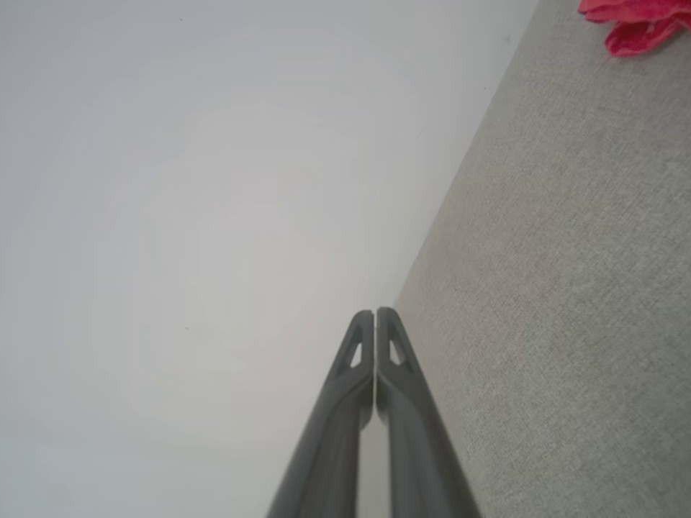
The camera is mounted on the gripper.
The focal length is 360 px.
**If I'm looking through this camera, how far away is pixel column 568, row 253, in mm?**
About 188 mm

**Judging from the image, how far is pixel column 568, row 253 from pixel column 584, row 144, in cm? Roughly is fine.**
About 7 cm

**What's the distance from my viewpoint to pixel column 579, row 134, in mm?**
About 201 mm

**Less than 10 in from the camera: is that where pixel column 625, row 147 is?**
Yes

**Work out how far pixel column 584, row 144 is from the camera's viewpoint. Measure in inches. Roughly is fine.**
About 8 in

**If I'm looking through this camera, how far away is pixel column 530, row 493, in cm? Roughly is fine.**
About 18 cm

